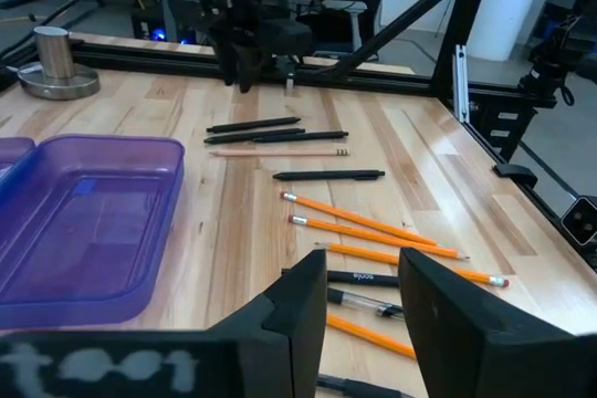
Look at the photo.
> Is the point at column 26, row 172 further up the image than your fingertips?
yes
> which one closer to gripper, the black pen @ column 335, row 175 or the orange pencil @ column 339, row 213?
orange pencil
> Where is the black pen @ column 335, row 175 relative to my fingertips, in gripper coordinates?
left by 0.010 m, down by 0.065 m, forward by 0.334 m
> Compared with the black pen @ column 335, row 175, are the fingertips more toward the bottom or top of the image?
bottom
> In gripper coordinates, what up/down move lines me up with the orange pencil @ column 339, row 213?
down by 0.089 m
